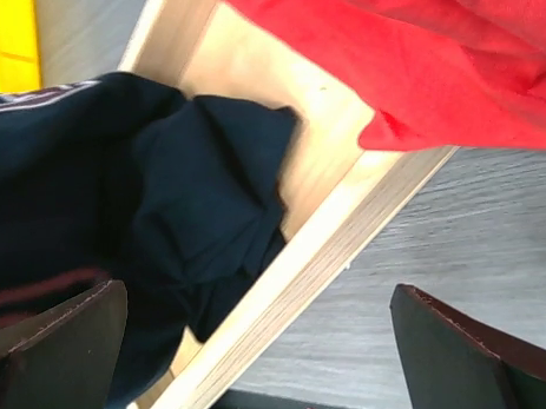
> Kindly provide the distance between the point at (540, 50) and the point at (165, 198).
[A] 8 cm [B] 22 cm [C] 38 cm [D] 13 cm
[B]
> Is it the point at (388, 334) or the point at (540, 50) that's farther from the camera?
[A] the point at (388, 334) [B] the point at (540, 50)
[A]
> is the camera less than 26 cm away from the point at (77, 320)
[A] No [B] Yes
[B]
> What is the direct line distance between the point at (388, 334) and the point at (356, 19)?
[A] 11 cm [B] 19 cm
[B]
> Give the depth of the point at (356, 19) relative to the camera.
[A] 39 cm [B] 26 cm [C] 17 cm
[C]
